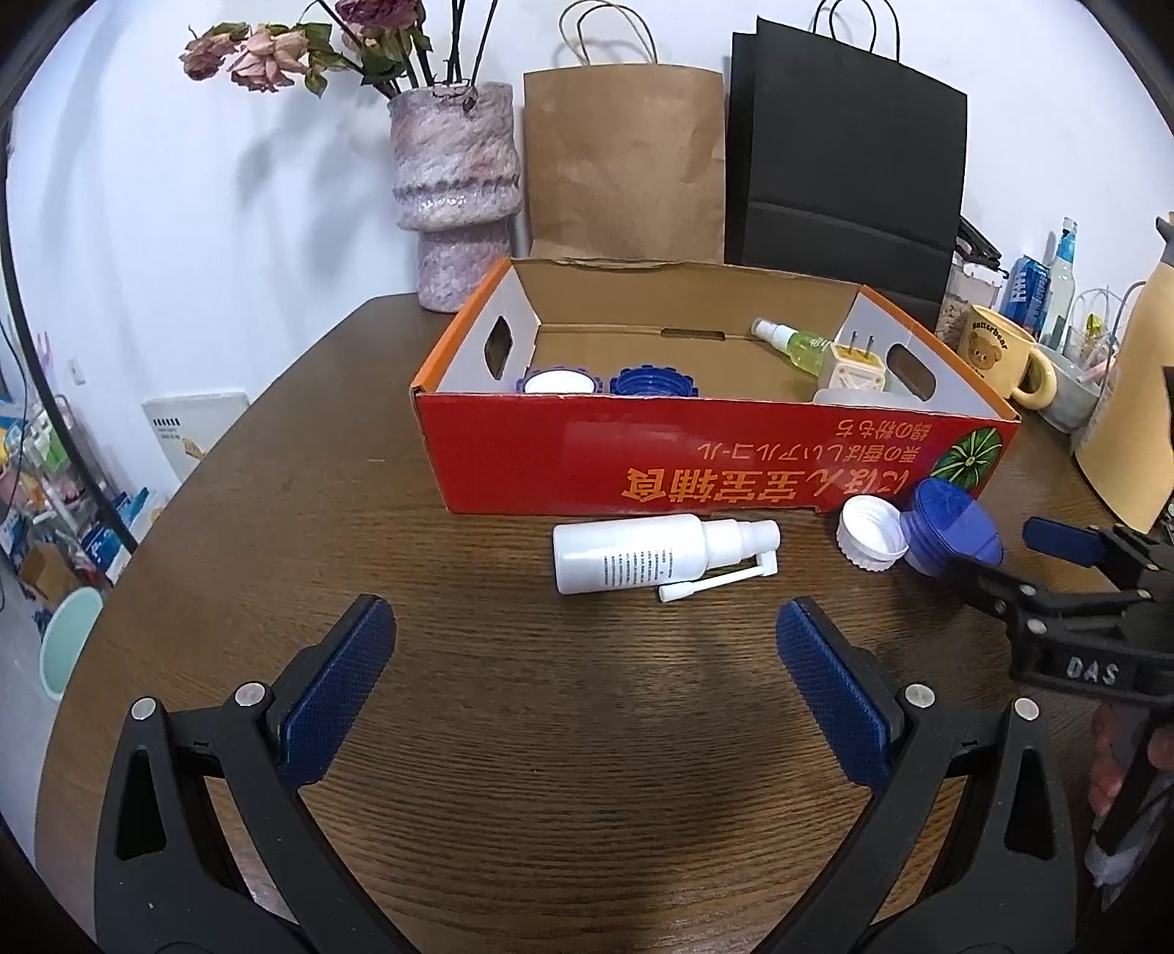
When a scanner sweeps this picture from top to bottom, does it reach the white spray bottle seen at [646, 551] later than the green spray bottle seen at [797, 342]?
yes
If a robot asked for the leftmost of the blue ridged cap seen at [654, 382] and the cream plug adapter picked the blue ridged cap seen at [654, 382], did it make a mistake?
no
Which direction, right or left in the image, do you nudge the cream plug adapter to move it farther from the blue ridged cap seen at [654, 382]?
right
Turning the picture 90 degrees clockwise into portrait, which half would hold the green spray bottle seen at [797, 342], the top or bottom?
bottom
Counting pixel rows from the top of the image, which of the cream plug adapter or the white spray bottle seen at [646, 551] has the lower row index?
the cream plug adapter
